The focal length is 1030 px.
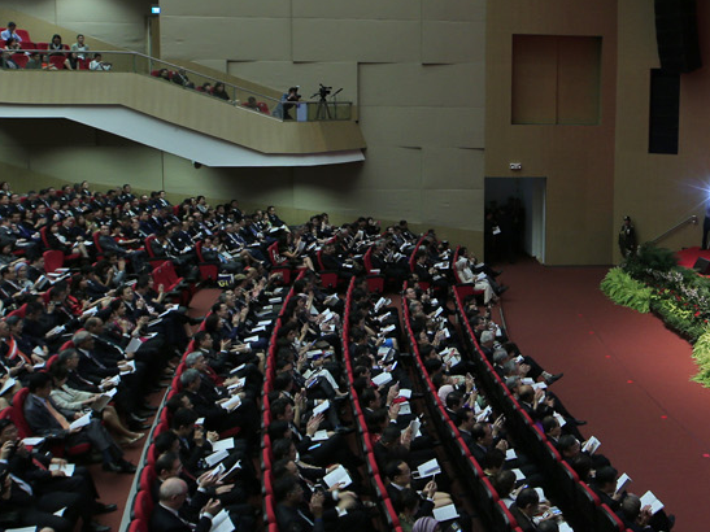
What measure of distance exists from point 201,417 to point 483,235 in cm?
1502

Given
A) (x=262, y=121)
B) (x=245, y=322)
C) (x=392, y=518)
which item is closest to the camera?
(x=392, y=518)

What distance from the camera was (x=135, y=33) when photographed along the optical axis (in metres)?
24.4

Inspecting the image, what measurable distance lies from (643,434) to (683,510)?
200 centimetres

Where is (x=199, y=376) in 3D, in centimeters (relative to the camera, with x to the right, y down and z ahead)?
(-119, 88, 846)

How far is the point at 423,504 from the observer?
6580 millimetres

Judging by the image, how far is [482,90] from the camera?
71.5 feet

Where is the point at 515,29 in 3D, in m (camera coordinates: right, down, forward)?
(3.39, -4.99, 21.38)

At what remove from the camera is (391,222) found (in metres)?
22.5

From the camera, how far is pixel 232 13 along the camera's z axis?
21.7 m

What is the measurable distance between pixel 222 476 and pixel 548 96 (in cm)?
1642

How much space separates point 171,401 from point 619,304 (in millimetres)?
10682

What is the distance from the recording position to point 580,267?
71.7 feet

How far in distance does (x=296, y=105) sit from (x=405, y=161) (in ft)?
10.0

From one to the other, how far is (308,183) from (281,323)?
11086 millimetres

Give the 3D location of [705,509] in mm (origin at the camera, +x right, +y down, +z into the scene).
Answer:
(2813, 1968, 7952)

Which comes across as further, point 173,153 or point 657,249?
point 173,153

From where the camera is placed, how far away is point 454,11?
21.5m

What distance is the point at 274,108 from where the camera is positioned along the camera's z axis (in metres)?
20.4

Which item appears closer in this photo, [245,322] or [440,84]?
[245,322]

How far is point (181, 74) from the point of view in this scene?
20249mm

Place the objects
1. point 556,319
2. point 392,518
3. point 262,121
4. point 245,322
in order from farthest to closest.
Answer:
1. point 262,121
2. point 556,319
3. point 245,322
4. point 392,518

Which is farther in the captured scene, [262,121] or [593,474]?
[262,121]
